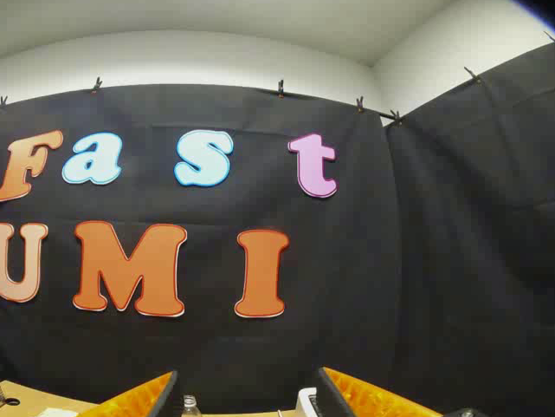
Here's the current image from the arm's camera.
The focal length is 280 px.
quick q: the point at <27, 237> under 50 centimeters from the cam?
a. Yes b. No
b. No

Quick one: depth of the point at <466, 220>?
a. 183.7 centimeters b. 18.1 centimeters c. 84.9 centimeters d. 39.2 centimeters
c. 84.9 centimeters

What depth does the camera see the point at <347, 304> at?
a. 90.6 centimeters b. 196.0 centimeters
a. 90.6 centimeters

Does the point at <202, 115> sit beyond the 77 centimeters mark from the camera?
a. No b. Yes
b. Yes

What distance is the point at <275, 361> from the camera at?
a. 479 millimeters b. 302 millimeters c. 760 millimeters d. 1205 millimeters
c. 760 millimeters

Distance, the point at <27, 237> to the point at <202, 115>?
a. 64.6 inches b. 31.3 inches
b. 31.3 inches

